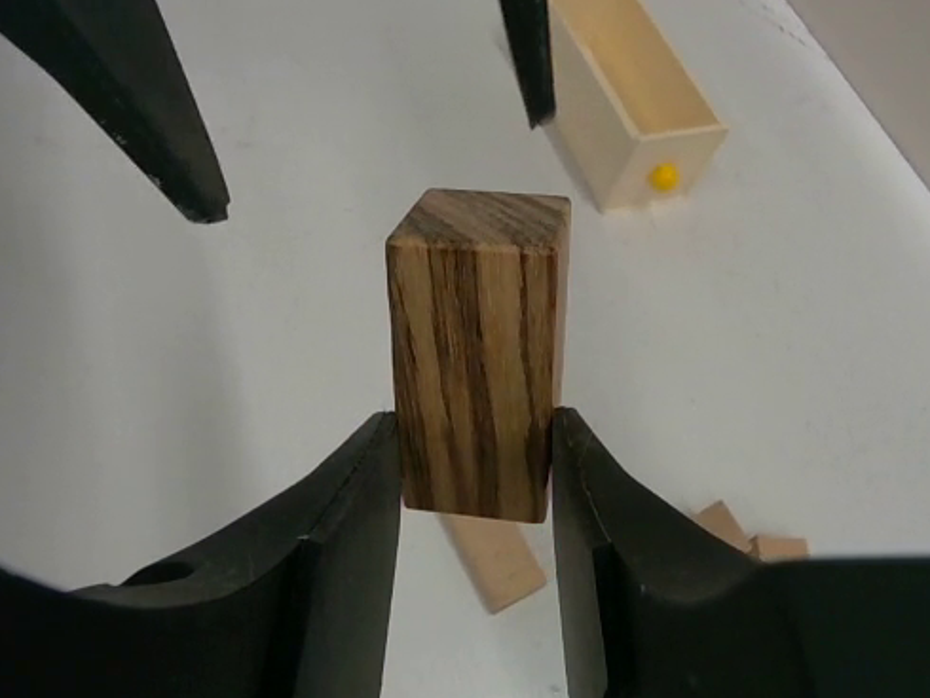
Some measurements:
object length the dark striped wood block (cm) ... 7
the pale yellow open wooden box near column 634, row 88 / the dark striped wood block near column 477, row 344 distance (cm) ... 49
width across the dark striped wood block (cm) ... 3
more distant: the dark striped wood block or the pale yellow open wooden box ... pale yellow open wooden box
